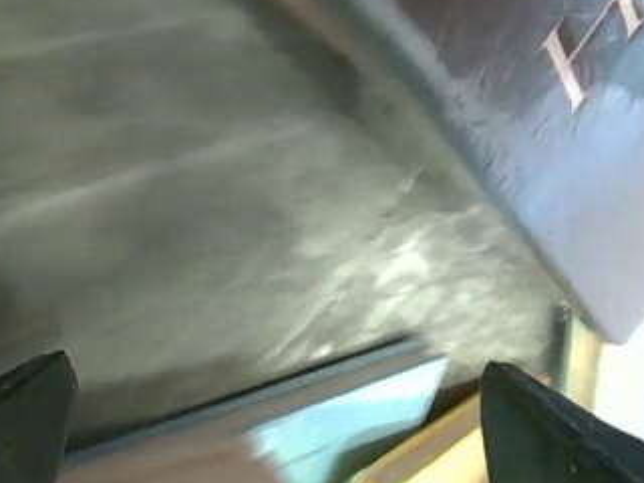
[request] Please report the distance between the lens and the surface at x=157, y=234. Measure in cm.
[reply] 16.4 centimeters
[request] Please report the distance between the lens and the surface at x=473, y=111. Measure in cm.
[reply] 12.2 centimeters
[request] Please report the distance between the lens and the surface at x=224, y=162. Measure in cm.
[reply] 16.6 centimeters
[request] Please report the distance between the lens and the surface at x=552, y=115. Measure in cm.
[reply] 13.9 centimeters
[request] Please report the distance between the lens and the surface at x=17, y=111. Measure in cm.
[reply] 12.9 centimeters
[request] Please report the distance between the lens and the surface at x=254, y=473. Measure in cm.
[reply] 18.3 centimeters
[request] Tell me the distance from the camera to the surface at x=399, y=145. Measure in cm.
[reply] 20.5 centimeters
[request] How far do you reckon the surface at x=399, y=145 is from the surface at x=254, y=473, in cm?
[reply] 9.0 centimeters
